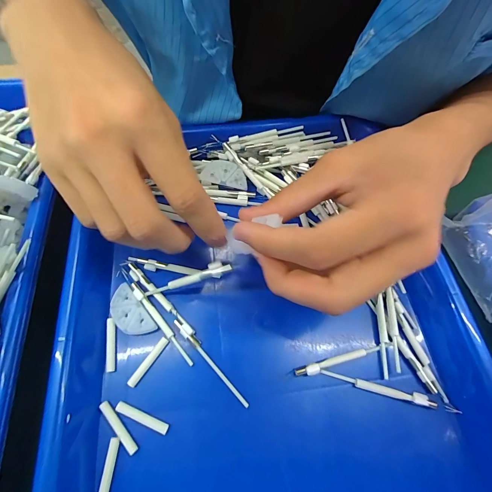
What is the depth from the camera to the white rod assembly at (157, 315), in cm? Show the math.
Opposite edges: (122, 270), (191, 366)
Actual size across the line of sight ≈ 8.0 cm
Size in pixels = √((191 - 122)² + (366 - 270)²) = 118 px
Focal length ≈ 280 px
Depth = focal length × actual size / size in pixels = 280 × 8.0 / 118 = 19.0 cm
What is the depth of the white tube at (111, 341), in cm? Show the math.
Opposite edges: (111, 318), (110, 372)
Actual size across the line of sight ≈ 3.6 cm
Size in pixels = √((111 - 110)² + (372 - 318)²) = 54 px
Depth = focal length × actual size / size in pixels = 280 × 3.6 / 54 = 18.7 cm
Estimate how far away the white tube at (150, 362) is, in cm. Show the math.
Opposite edges: (166, 338), (129, 386)
Actual size across the line of sight ≈ 3.9 cm
Size in pixels = √((166 - 129)² + (386 - 338)²) = 61 px
Depth = focal length × actual size / size in pixels = 280 × 3.9 / 61 = 17.9 cm
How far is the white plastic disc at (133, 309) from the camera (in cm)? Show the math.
Opposite edges: (119, 285), (152, 332)
Actual size across the line of sight ≈ 3.9 cm
Size in pixels = √((152 - 119)² + (332 - 285)²) = 57 px
Depth = focal length × actual size / size in pixels = 280 × 3.9 / 57 = 19.2 cm
